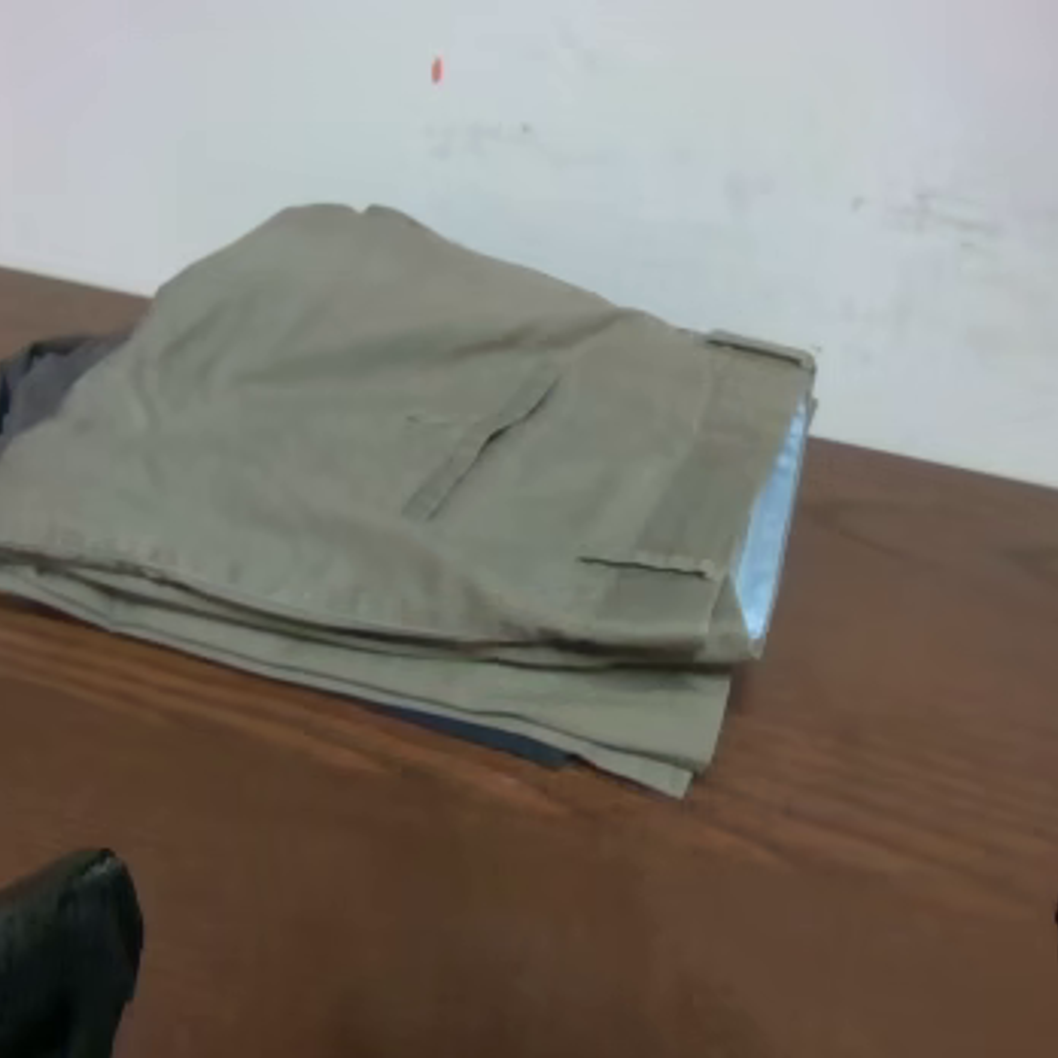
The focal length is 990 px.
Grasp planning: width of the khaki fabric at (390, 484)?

I'd put it at 263 millimeters.

